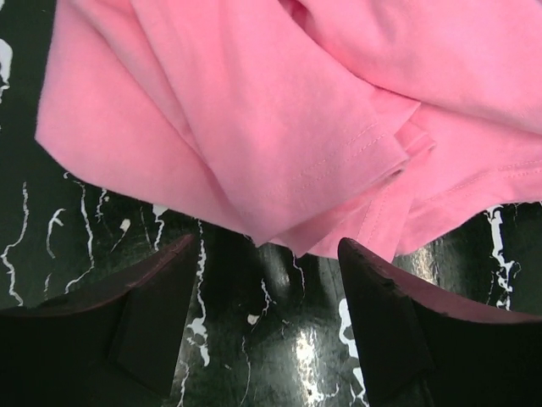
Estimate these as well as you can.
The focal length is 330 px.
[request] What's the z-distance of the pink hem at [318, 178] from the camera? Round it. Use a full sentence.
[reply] The image puts the pink hem at [318, 178] at a depth of 0.16 m.
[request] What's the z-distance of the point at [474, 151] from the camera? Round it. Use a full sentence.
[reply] The image puts the point at [474, 151] at a depth of 0.18 m.
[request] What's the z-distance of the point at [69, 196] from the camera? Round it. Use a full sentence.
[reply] The image puts the point at [69, 196] at a depth of 0.19 m.
